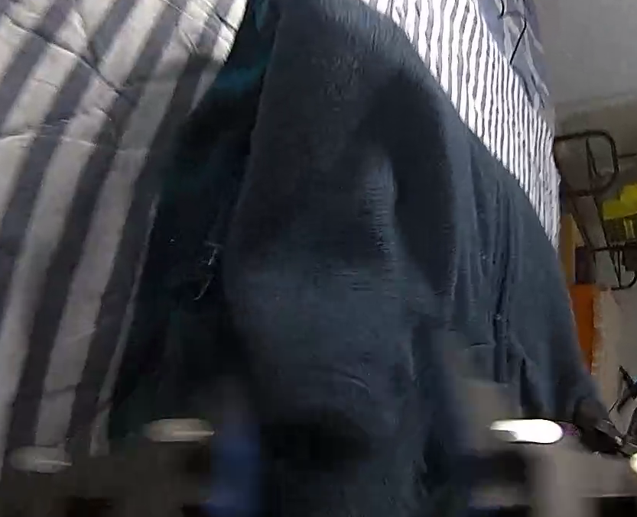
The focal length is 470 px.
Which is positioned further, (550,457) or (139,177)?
(139,177)

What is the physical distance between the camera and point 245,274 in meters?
0.12

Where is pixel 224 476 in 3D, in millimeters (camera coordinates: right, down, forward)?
(-17, 39, 76)

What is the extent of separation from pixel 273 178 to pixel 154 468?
3.37 inches

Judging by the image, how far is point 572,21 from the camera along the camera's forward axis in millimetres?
1635

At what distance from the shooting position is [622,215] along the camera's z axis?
219.7 cm

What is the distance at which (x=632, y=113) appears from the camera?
205.2 cm

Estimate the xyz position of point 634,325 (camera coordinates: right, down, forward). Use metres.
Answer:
(2.577, 0.602, 3.203)

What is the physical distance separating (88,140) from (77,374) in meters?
0.08

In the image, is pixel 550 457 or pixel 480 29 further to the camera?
pixel 480 29

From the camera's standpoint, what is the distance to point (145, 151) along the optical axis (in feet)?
0.56

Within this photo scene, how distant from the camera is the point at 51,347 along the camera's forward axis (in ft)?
0.45

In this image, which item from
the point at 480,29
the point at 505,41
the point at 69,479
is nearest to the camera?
the point at 69,479

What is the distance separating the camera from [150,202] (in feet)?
0.56

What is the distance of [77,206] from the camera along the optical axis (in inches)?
5.86

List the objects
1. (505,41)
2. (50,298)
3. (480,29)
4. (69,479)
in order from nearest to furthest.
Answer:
(69,479) → (50,298) → (480,29) → (505,41)

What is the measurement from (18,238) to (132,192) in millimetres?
49

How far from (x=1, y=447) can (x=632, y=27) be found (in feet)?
7.63

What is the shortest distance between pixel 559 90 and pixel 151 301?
8.076 feet

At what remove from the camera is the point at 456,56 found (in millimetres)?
456

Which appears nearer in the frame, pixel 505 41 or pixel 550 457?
pixel 550 457

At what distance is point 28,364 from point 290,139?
0.11 metres

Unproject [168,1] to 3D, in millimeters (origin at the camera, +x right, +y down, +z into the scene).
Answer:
(-68, -112, 178)
